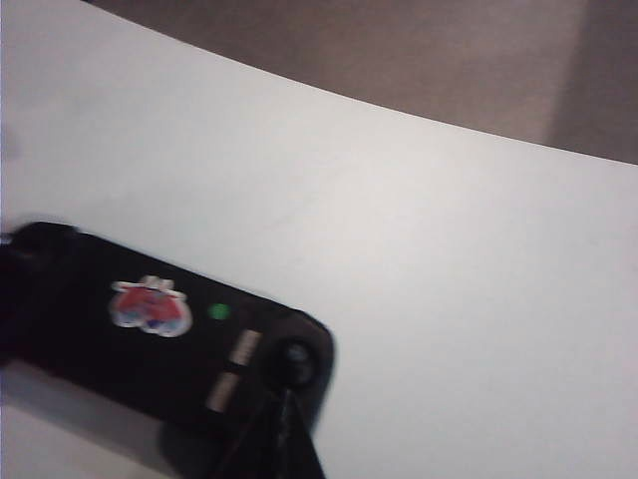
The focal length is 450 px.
Q1. Depth check: which is nearer the camera, point x=317, y=37 or point x=271, y=368?
A1. Between point x=317, y=37 and point x=271, y=368, the one closer to the camera is point x=271, y=368.

Q2. Distance from point x=439, y=158 to point x=477, y=437?
A2. distance from point x=477, y=437 to point x=439, y=158 is roughly 19.3 centimeters

Q3. Please report the distance between the lens and point x=409, y=89.
A3. The distance from the camera to point x=409, y=89 is 136.6 centimeters.

